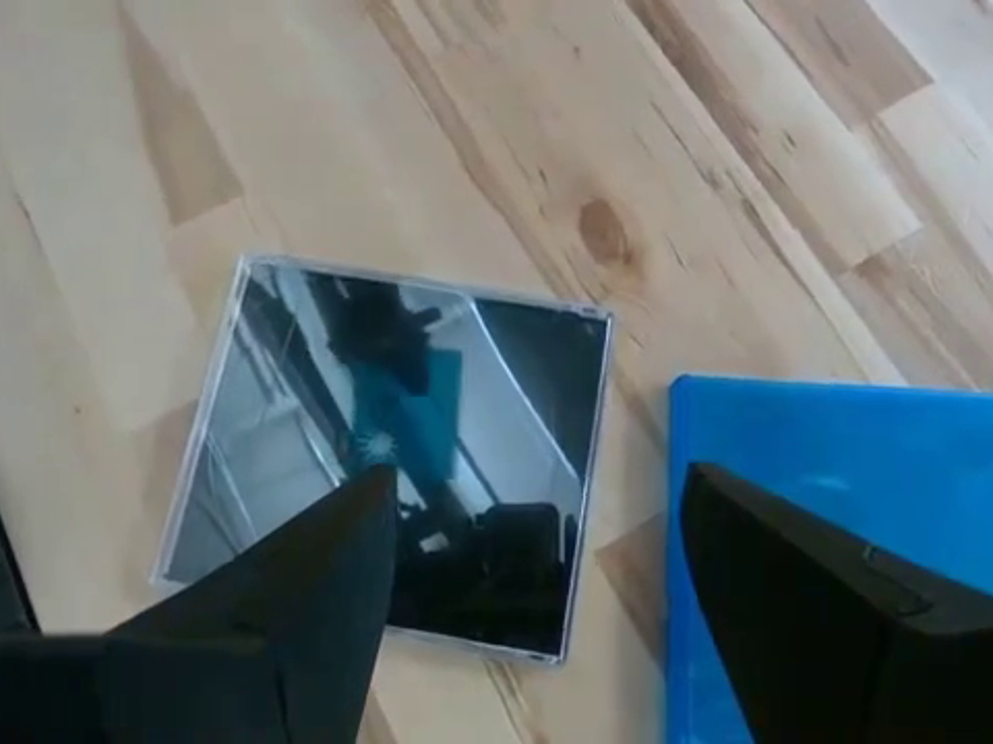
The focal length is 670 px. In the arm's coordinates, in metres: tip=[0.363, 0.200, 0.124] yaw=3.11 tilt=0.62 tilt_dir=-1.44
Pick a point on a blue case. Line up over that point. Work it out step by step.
Blue case: at (973, 478)
Going straight down, the gripper lands at: (548, 520)
Offset right in the picture ≈ 0.145 m
Offset up in the picture ≈ 0.014 m
Picture right, in the arm's axes = (cos(yaw), sin(yaw)) = (cos(3.11), sin(3.11)) = (-1.000, 0.032)
Picture up, in the arm's axes = (-sin(yaw), cos(yaw)) = (-0.032, -1.000)
Move = offset right × picture right + offset up × picture up = 0.145 × (-1.000, 0.032) + 0.014 × (-0.032, -1.000) = (-0.145, -0.009) m
New position = tip + move = (0.363, 0.200) + (-0.145, -0.009) = (0.218, 0.191) m
Distance to move = √((-0.145)² + (-0.009)²) = 0.145 m
Lined up to begin with (within 0.02 m)? 0.145 ≥ 0.02, so no
